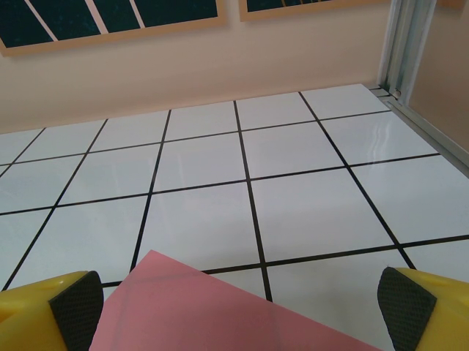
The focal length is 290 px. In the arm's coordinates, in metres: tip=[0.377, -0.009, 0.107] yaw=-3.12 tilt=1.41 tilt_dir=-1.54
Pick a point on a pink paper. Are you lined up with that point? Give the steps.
Pink paper: at (168, 306)
Where the gripper would land if it went straight down: below the picture
Error right in the picture: about -0.059 m
Error up in the picture: about 0.053 m
Picture right, in the arm's axes = (cos(yaw), sin(yaw)) = (cos(-3.12), sin(-3.12)) = (-1.000, -0.022)
Picture up, in the arm's axes = (-sin(yaw), cos(yaw)) = (0.022, -1.000)
Move = error right * picture right + error up * picture up = -0.059 * (-1.000, -0.022) + 0.053 * (0.022, -1.000) = (0.060, -0.052) m
Goal = tip + move = (0.377, -0.009) + (0.060, -0.052) = (0.437, -0.061) m
Length of the move = sqrt(0.060^2 + (-0.052)^2) = 0.079 m
Lined up (within 0.02 m)? 0.079 >= 0.02, so no
